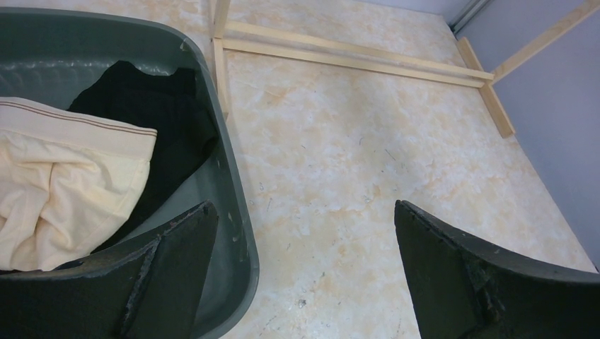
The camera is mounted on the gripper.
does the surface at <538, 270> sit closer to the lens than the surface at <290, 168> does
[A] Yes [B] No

A

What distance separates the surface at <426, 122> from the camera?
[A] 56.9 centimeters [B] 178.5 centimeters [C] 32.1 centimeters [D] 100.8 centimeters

A

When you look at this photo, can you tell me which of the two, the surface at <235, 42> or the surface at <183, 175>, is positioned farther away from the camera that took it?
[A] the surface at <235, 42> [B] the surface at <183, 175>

A

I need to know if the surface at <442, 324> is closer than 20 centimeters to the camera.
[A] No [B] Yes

B

